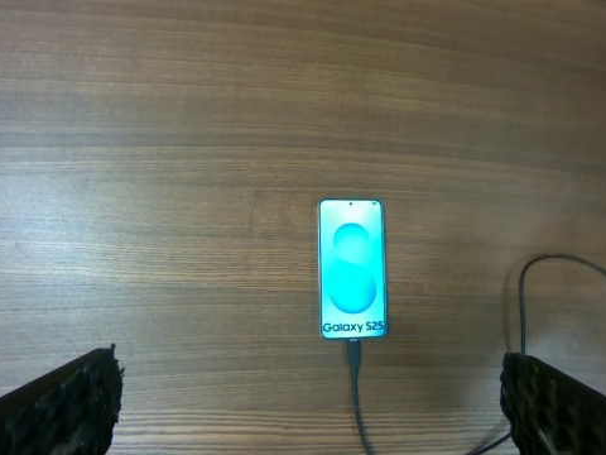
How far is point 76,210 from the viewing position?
410 millimetres

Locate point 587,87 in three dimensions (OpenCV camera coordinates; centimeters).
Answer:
(36.3, -17.8, 50.3)

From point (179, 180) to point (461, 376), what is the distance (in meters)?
0.366

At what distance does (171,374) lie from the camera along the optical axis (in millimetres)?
402

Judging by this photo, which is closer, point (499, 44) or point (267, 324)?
point (267, 324)

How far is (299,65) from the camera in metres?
0.457

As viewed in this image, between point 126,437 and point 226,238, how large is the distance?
211 mm

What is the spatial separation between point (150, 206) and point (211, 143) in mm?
90

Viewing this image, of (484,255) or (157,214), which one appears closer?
(157,214)

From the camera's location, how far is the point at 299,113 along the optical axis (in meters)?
0.450

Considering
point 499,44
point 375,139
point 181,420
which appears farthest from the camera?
point 499,44

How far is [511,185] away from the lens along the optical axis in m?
0.473

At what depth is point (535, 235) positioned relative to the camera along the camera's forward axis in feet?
1.540

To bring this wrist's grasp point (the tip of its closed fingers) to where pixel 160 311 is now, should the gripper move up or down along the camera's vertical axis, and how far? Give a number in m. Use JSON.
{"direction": "down", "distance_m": 0.049}

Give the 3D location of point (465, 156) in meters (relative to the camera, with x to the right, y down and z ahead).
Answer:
(0.189, -0.083, 0.470)

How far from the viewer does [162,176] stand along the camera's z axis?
1.391ft

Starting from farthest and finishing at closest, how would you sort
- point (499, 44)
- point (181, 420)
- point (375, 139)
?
point (499, 44) > point (375, 139) > point (181, 420)

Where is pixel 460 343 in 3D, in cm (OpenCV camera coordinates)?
(17.3, 12.7, 44.2)

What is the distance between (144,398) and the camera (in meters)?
0.397

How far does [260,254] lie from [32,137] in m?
0.254

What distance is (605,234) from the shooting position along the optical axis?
0.482 m

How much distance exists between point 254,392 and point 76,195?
264 millimetres

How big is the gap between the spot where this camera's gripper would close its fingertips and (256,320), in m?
0.333

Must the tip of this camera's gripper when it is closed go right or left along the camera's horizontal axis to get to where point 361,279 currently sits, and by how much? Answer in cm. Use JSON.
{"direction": "right", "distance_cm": 5.9}

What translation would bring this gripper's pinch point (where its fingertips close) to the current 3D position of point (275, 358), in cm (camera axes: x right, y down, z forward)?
(-3.0, 9.9, 32.1)

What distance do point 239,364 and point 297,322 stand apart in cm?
7.1

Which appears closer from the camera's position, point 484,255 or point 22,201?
point 22,201
